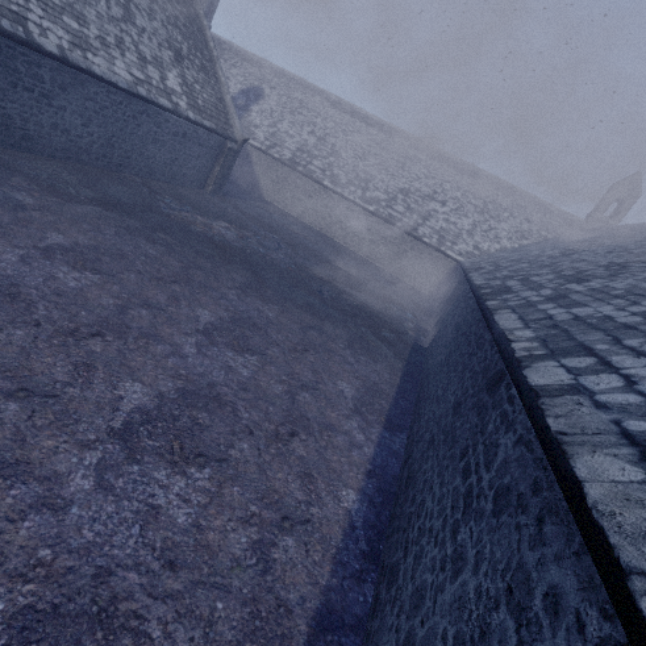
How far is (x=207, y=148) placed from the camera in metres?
19.2

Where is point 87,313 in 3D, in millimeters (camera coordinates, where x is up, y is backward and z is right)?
(154, -6368, -3748)

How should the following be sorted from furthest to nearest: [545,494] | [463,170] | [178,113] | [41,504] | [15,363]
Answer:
[463,170] → [178,113] → [15,363] → [41,504] → [545,494]

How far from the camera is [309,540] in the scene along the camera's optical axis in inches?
193

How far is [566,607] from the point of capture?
7.02ft

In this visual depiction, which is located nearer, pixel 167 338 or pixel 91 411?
pixel 91 411

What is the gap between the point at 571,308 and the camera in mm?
6479

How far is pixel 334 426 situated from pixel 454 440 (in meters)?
2.42

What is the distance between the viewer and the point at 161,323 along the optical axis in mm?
7321

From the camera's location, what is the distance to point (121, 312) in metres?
6.93

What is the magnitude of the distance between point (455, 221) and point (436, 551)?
27.7 meters

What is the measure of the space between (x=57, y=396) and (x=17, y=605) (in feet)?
7.59

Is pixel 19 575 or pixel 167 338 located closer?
pixel 19 575

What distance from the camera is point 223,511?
15.0 ft

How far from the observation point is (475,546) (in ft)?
10.8

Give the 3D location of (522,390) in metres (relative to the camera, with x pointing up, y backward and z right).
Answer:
(-0.58, -3.85, 1.72)

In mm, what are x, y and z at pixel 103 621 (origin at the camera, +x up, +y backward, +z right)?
(-2254, -3085, -1671)

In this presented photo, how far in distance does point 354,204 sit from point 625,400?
26858mm

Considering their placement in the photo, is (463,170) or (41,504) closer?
(41,504)

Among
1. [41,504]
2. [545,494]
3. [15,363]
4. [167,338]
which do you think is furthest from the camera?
[167,338]

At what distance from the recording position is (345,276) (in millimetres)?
19704

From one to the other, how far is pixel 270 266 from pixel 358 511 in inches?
398

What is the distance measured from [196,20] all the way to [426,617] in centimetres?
2431
